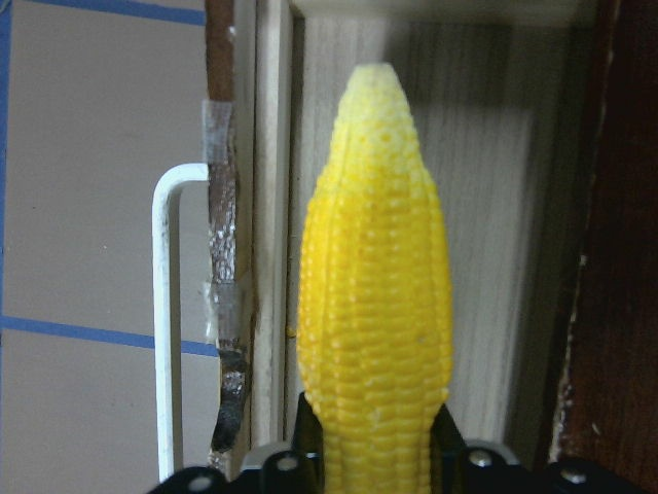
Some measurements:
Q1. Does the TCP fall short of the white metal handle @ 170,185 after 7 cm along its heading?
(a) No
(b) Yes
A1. a

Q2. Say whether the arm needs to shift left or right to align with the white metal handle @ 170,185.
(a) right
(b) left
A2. b

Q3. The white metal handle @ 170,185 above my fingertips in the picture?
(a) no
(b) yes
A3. b

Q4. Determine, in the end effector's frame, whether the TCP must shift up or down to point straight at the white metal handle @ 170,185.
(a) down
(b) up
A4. b

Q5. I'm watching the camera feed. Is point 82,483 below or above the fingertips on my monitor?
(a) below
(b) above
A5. a

